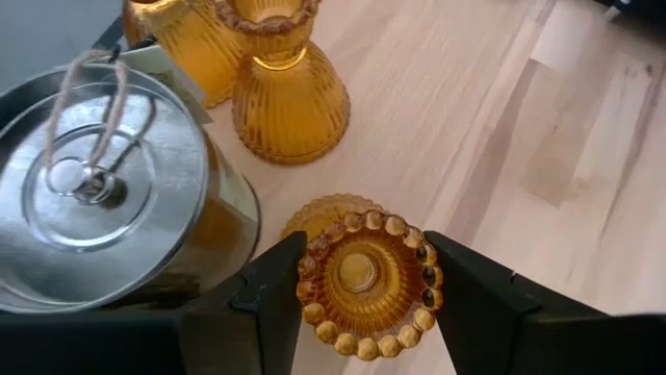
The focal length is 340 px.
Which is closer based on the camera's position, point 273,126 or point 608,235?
point 273,126

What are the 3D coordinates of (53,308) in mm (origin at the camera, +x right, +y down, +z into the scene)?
(-76, 32, 89)

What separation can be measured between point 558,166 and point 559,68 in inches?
4.82

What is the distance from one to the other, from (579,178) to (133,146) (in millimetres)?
404

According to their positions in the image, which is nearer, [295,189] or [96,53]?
[96,53]

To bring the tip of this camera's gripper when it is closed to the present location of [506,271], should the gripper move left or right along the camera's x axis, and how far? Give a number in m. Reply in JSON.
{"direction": "right", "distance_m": 0.028}

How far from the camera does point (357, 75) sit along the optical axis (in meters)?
0.209

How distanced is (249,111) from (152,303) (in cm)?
9.8

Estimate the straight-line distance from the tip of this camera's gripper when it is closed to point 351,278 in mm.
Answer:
17

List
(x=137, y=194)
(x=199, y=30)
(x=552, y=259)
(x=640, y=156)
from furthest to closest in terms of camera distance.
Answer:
(x=640, y=156) → (x=552, y=259) → (x=199, y=30) → (x=137, y=194)

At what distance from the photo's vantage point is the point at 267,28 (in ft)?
0.406

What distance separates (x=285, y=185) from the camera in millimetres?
189

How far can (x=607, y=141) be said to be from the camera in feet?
1.195

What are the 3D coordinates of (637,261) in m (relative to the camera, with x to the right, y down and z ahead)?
(0.300, 0.070, 0.331)

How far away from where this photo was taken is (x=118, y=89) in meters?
0.109

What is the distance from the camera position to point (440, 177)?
194 mm

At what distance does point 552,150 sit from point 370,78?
0.260 meters

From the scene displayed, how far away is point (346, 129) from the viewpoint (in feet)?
0.650

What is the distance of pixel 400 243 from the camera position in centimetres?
9.2

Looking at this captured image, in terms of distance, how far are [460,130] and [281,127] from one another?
0.106m

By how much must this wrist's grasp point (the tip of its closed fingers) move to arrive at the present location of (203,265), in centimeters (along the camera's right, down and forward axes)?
(-5.9, 0.8, 1.5)

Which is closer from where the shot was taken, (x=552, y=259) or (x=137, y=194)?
(x=137, y=194)

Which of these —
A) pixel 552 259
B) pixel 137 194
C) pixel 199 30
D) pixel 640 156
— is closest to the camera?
pixel 137 194

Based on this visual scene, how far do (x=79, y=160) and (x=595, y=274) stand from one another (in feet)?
1.351

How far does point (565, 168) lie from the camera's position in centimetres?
35.5

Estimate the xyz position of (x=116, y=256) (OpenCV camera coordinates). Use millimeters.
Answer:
(-64, 19, 97)

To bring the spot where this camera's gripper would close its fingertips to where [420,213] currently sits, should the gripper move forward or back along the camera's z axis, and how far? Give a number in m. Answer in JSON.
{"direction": "forward", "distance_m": 0.078}
